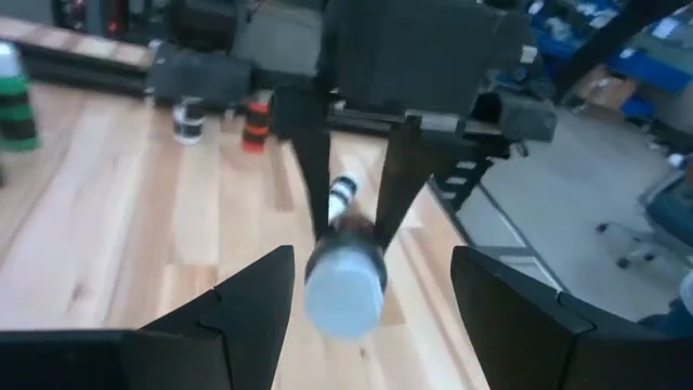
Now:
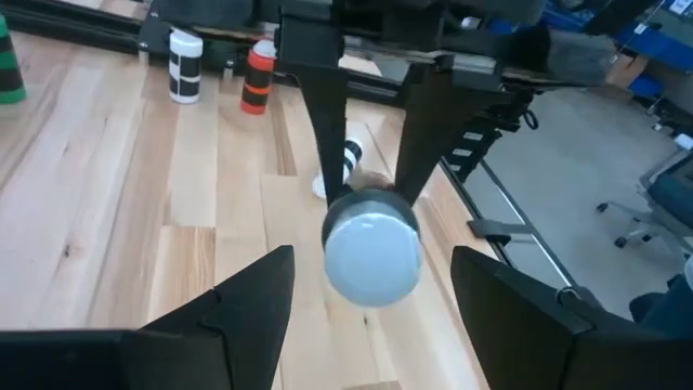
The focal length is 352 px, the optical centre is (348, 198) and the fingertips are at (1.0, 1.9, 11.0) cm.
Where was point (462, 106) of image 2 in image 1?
[434, 156]
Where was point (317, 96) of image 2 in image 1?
[304, 153]
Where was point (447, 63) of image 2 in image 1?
[416, 123]
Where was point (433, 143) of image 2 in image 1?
[409, 188]
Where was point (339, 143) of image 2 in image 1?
[323, 192]
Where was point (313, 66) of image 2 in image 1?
[300, 129]
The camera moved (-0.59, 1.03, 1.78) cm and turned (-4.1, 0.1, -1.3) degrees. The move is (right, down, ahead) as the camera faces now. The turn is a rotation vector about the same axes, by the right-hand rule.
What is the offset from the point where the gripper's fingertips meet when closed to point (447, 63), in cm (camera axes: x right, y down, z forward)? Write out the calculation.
Same point in image 1: (416, 123)
Lens distortion: small
With the camera's turn undone = (416, 123) rotated by (4.1, -0.1, 1.3) degrees = (419, 98)
Disparity in y = 98 - 63 = 35 px
Pixels from centre = 98 - 198 = -100 px
Depth = (focal length * move down - pixels from centre * move ahead) / disparity = (352 * 1.03 - (-100) * 1.78) / 35 = (362.56 - (-178)) / 35 = 540.56 / 35 = 15.4 cm
Right of the camera = (x - centre x) * depth / focal length = (447 - 348) * 15.4 / 352 = 4.3 cm
Down from the camera = (y - centre y) * depth / focal length = (63 - 198) * 15.4 / 352 = -5.9 cm
From the fingertips = (right, down, depth) - fingertips = (4.3, -5.9, 15.4) - (1.0, 1.9, 11.0) = (3.3, -7.8, 4.4) cm
Would closing now pinch that exact spot? no
